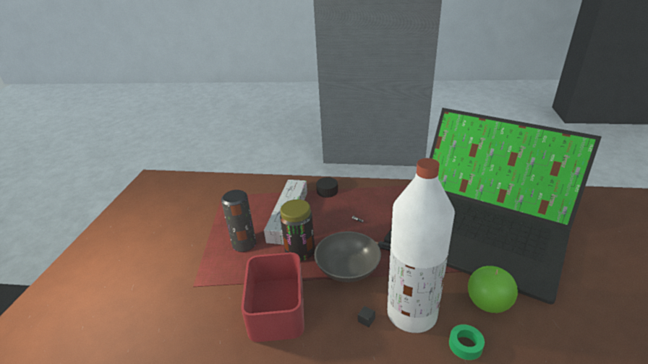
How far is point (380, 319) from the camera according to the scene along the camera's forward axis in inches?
27.90

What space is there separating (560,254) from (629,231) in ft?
0.66

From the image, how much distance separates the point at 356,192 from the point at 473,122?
32.7cm

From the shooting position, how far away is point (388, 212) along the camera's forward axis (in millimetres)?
956

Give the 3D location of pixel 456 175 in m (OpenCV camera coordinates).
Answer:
(0.321, -0.017, 0.968)

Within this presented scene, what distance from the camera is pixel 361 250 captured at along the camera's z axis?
0.83 meters

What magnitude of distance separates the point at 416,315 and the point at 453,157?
0.45 m

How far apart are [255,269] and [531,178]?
2.058 ft

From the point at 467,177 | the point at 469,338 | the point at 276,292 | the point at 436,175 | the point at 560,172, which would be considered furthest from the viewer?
the point at 467,177

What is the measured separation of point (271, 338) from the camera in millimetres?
679

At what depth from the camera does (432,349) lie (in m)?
0.66

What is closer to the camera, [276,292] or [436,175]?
[436,175]

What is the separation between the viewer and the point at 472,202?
0.95 meters

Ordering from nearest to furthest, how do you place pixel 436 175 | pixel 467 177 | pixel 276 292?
1. pixel 436 175
2. pixel 276 292
3. pixel 467 177

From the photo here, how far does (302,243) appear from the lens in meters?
0.81

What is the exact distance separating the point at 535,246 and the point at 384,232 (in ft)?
1.01

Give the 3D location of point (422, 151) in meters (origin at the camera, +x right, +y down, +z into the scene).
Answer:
(0.680, -0.212, 2.758)

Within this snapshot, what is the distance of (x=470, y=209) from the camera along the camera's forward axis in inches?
36.55

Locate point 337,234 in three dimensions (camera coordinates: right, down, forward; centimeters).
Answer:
(2.8, 11.0, 84.2)

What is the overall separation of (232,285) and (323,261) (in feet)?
0.61

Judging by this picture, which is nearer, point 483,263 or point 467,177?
point 483,263

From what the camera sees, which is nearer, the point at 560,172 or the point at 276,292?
the point at 276,292

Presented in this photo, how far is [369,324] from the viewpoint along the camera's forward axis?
0.69 m
